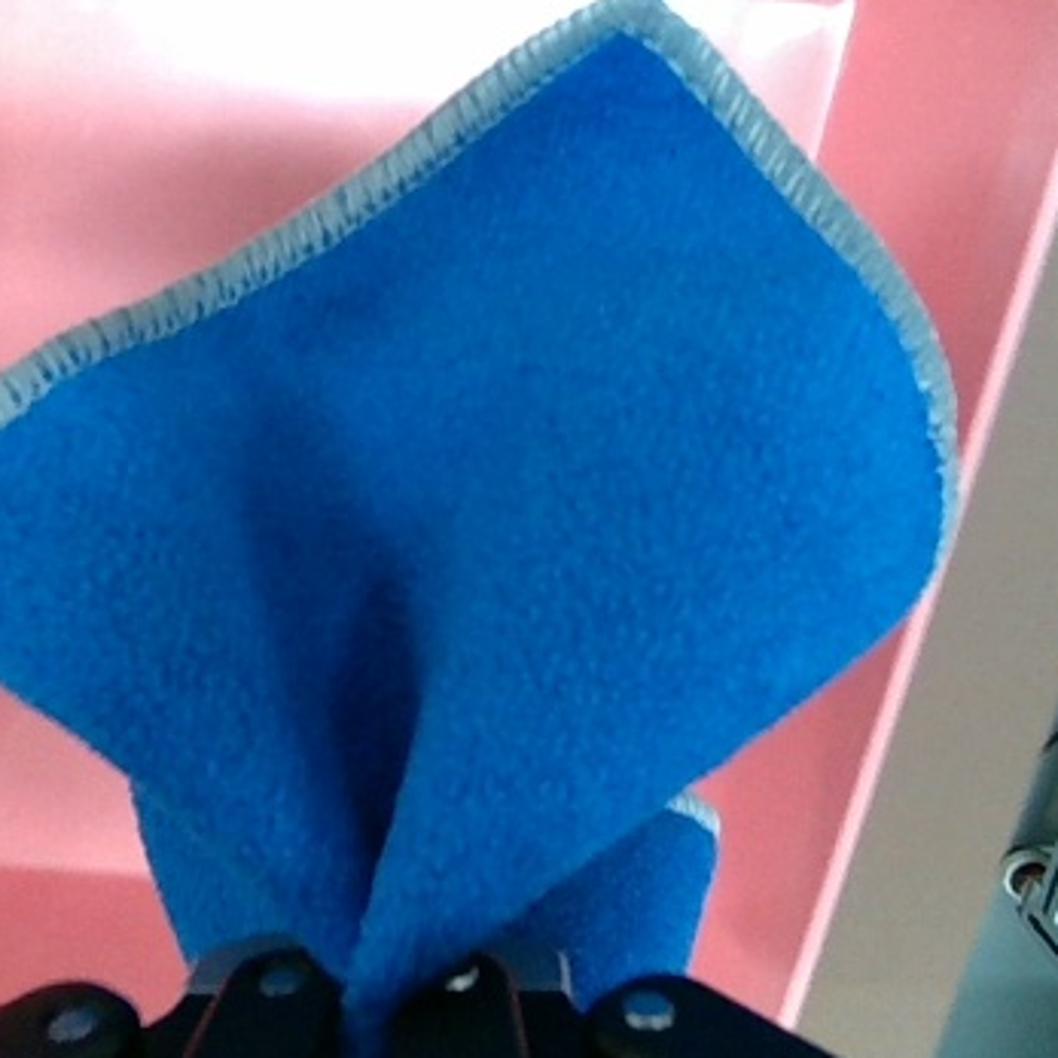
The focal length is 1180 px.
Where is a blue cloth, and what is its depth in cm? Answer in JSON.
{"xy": [425, 535], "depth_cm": 15.8}
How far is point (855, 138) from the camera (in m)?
0.30
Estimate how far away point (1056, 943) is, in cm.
122.7
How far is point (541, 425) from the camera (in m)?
0.15
